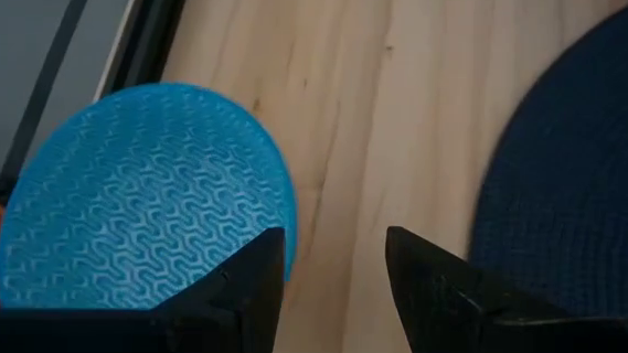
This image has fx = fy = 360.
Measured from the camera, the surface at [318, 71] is 0.20 meters away.
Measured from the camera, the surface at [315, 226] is 0.18 meters away.
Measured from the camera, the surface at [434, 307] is 0.08 meters away.
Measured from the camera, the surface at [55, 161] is 0.14 meters away.
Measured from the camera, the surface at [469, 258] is 0.16 meters away.
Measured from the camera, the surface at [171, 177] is 0.14 meters away.
